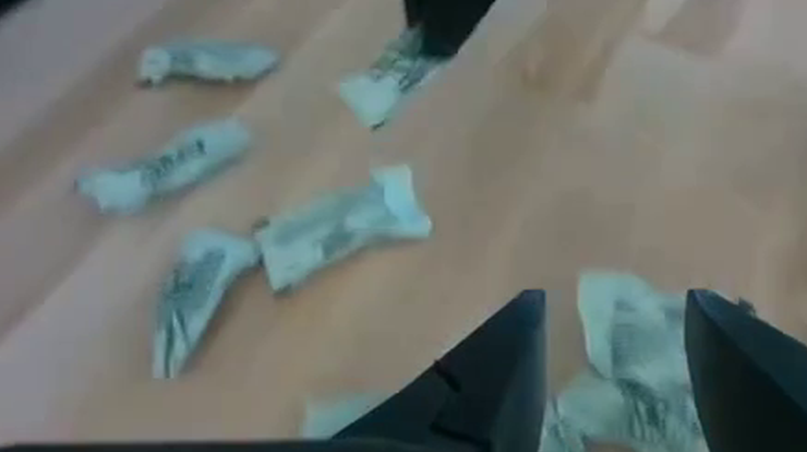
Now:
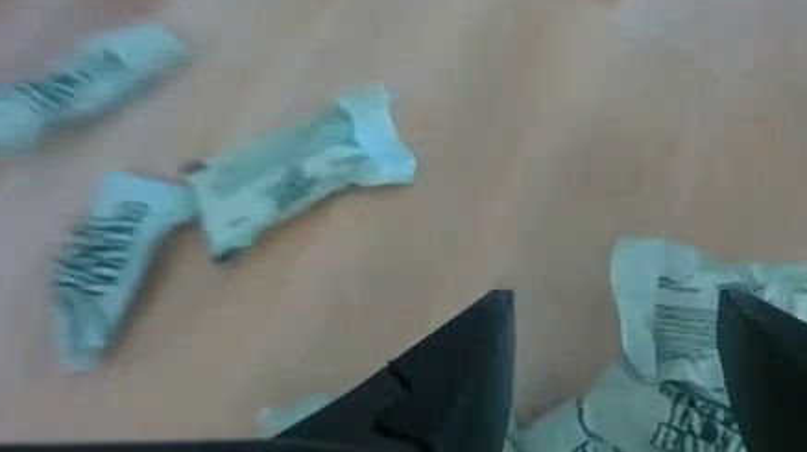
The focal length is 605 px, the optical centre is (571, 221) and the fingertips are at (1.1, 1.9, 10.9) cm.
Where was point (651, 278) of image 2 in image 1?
[609, 303]
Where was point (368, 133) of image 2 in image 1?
[395, 200]
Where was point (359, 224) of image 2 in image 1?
[386, 267]
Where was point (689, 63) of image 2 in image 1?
[644, 147]
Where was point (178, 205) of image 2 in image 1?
[247, 253]
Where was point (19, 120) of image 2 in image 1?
[133, 189]
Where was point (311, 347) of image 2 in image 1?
[348, 359]
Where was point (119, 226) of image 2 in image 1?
[201, 268]
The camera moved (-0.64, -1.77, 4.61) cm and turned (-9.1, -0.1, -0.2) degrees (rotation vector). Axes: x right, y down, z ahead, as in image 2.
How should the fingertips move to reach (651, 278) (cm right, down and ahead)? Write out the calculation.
In image 1: (609, 303)
Lens distortion: small
Without the rotation = (609, 303) rotated by (9.1, 0.1, 0.2) degrees = (610, 207)
Parallax in y = 207 - 278 = -71 px
Pixels from centre = 207 - 221 = -14 px
Depth = (focal length * move down - pixels from centre * move ahead) / parallax = (605 * (-1.77) - (-14) * 4.61) / (-71) = (-1070.85 - (-64.54)) / (-71) = -1006.31 / (-71) = 14.2 cm
Right of the camera = (x - centre x) * depth / focal length = (651 - 571) * 14.2 / 605 = 1.9 cm
Down from the camera = (y - centre y) * depth / focal length = (278 - 221) * 14.2 / 605 = 1.3 cm
Offset = (right, down, depth) - fingertips = (1.9, 1.3, 14.2) - (1.1, 1.9, 10.9) = (0.8, -0.6, 3.3) cm
Is that point where the fingertips would close? no
